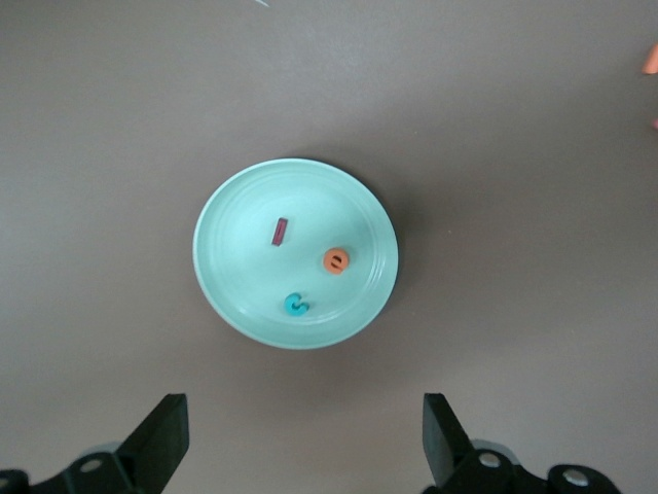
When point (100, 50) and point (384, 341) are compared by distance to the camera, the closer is point (100, 50).
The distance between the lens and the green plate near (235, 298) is 411mm.
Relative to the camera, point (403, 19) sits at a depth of 333mm.
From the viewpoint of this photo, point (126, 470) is 107mm away.
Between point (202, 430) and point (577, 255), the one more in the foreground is point (577, 255).
